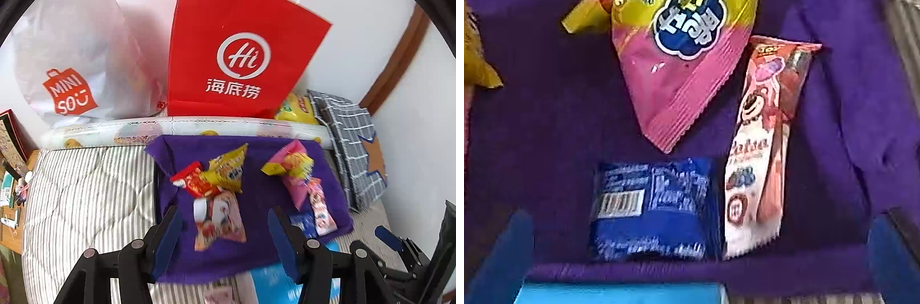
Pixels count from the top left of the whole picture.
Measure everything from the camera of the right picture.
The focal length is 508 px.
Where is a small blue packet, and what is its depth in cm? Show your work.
Location: (654, 210)
Endpoints: (593, 210), (722, 209)
Apparent span = √((722 - 593)² + (210 - 209)²) = 129 px
Physical span ≈ 5.8 cm
Distance from the camera = focal length · physical span / apparent span = 508 · 5.8 / 129 = 22.8 cm
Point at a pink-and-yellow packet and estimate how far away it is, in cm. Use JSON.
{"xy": [681, 30], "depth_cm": 23.2}
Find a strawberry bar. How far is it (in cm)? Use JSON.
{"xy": [763, 128], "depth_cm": 21.8}
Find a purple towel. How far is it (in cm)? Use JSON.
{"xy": [559, 128], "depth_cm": 25.5}
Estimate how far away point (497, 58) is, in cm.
28.5
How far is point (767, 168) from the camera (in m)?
0.203
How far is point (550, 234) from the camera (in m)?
0.221
